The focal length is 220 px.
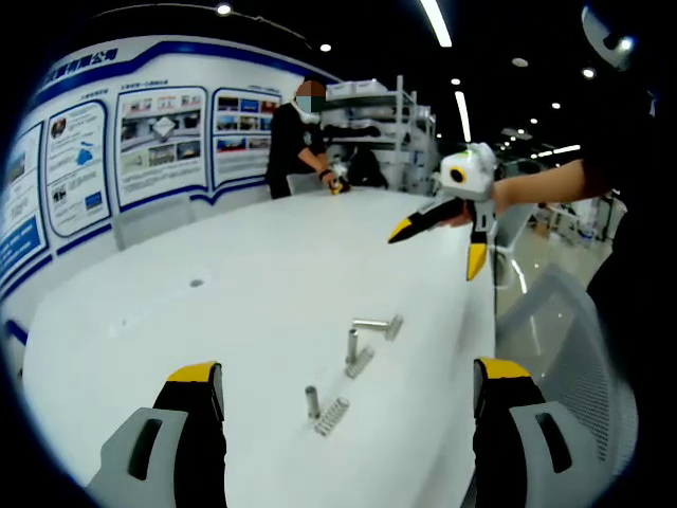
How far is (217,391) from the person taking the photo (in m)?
0.076

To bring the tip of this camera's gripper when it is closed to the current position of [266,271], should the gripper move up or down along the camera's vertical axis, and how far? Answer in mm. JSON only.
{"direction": "up", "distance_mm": 31}

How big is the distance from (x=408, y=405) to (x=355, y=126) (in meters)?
2.713

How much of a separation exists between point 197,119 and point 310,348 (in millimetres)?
2305

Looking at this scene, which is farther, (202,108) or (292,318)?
(202,108)

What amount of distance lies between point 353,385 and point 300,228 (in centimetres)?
63.6

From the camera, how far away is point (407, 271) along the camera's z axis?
1.747 ft

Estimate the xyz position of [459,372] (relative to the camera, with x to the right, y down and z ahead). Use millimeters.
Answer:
(166, 162, 263)

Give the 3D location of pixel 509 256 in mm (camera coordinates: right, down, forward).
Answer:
(876, -16, 956)

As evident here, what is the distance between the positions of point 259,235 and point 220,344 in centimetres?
49.0

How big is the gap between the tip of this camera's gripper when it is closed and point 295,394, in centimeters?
17.5

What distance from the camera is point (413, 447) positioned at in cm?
17.2

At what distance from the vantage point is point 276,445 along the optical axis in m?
0.171

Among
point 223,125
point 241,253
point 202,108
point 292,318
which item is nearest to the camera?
point 292,318

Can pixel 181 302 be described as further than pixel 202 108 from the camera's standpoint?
No

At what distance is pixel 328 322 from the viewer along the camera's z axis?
36.4 cm

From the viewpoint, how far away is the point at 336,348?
31.2 cm

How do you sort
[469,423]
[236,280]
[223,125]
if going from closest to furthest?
[469,423], [236,280], [223,125]

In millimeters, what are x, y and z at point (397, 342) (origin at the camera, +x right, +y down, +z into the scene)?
(82, 128, 325)

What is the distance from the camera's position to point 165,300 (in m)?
0.371

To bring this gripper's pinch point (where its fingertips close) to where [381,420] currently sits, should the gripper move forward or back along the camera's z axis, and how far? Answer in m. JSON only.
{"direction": "forward", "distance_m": 0.092}

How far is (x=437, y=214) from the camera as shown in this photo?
1.061ft

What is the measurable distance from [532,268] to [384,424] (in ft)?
9.356

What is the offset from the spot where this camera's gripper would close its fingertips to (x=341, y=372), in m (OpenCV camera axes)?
(-0.007, 0.092, 0.159)

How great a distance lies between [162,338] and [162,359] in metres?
0.053

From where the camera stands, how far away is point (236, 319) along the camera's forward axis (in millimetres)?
353

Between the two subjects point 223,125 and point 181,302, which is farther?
point 223,125
